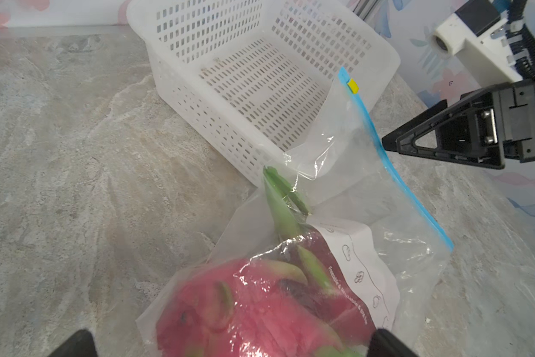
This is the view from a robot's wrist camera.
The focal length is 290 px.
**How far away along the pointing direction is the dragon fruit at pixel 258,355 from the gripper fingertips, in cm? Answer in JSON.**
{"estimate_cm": 4.9}

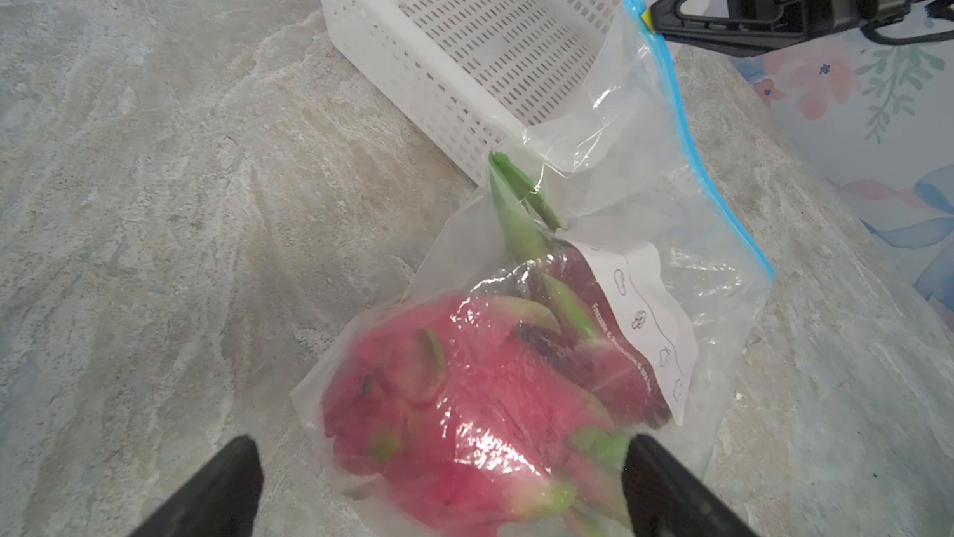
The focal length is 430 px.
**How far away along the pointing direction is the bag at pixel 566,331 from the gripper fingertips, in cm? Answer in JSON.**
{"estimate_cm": 9.2}

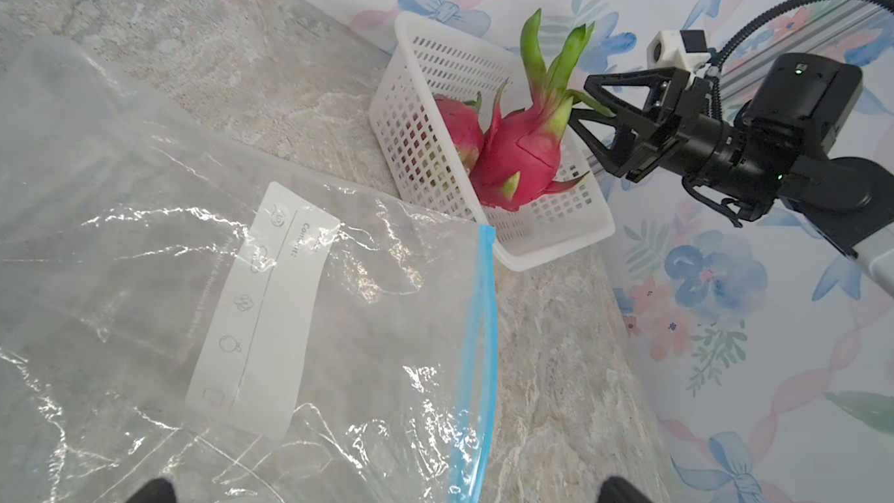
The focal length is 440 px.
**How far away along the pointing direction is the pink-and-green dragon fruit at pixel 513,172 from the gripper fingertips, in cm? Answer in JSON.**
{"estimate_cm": 37.5}

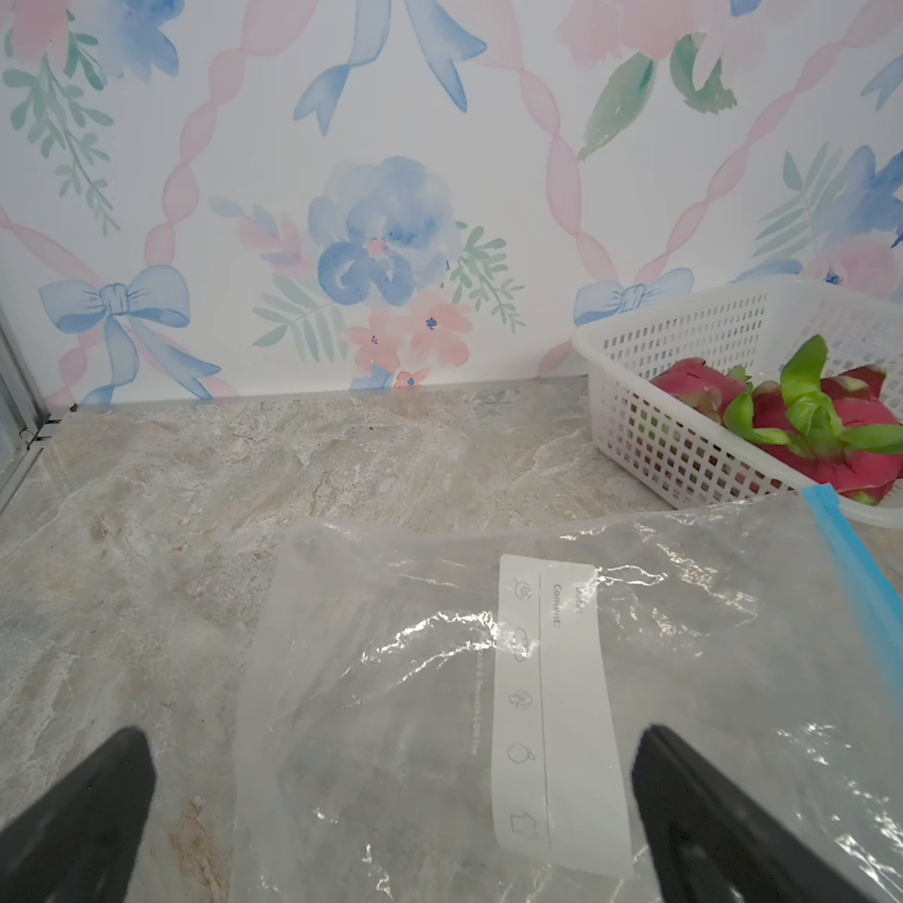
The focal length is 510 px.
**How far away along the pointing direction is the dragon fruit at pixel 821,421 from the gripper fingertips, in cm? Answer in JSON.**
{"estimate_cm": 22.8}

